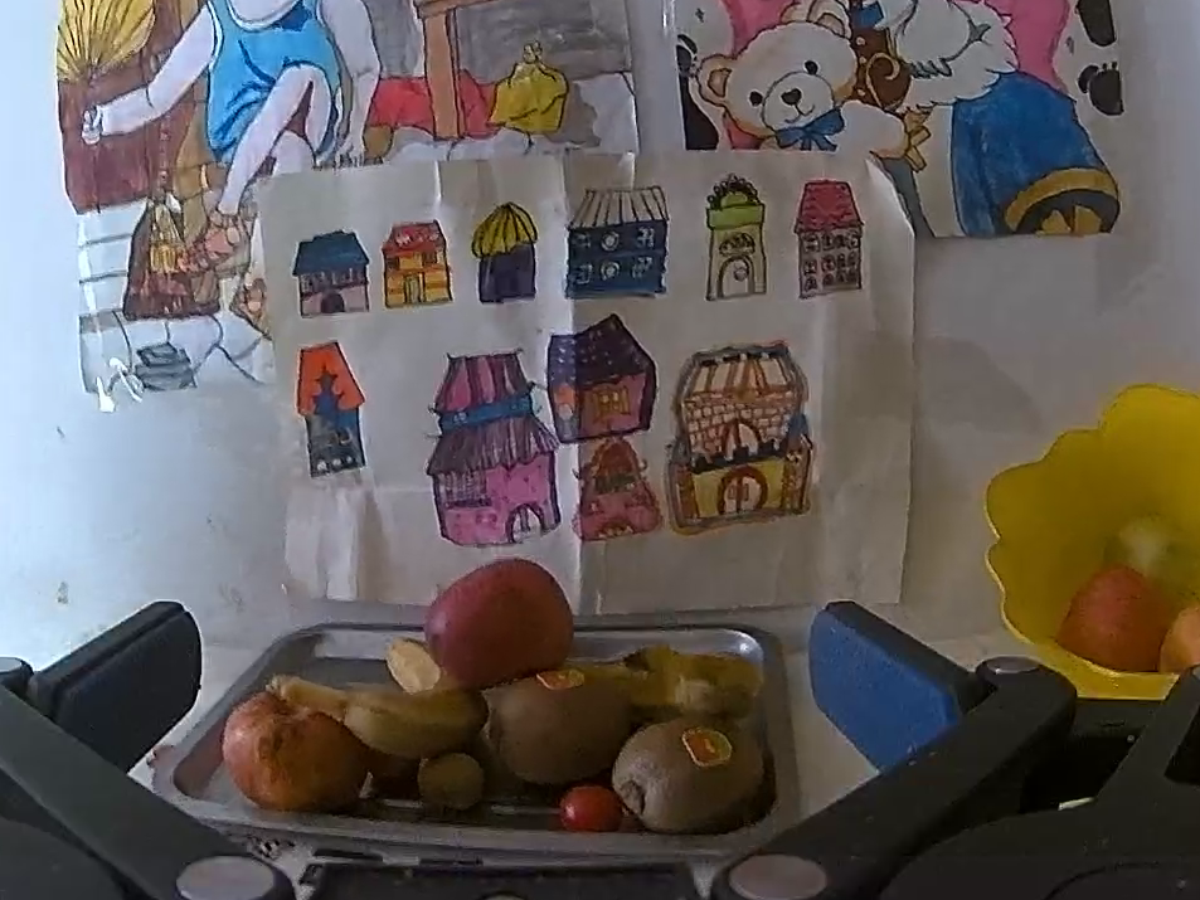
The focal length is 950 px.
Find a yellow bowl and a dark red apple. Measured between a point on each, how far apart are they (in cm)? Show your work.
Yellow bowl: pixel (1188, 462), depth ≈ 42.9 cm
Dark red apple: pixel (501, 619), depth ≈ 43.8 cm
Difference across the image ≈ 39.2 cm
Depth difference = 43.8 − 42.9 = 0.9 cm
Straight-line distance = √(difference across the image² + depth difference²) = √(39.2² + 0.9²) = 39.2 cm
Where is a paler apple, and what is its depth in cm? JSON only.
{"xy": [294, 752], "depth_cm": 39.0}
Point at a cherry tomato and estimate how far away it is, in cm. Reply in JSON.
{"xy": [592, 808], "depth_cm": 37.2}
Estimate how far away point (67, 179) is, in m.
0.578
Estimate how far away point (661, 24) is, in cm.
49.1
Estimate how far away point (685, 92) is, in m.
0.495
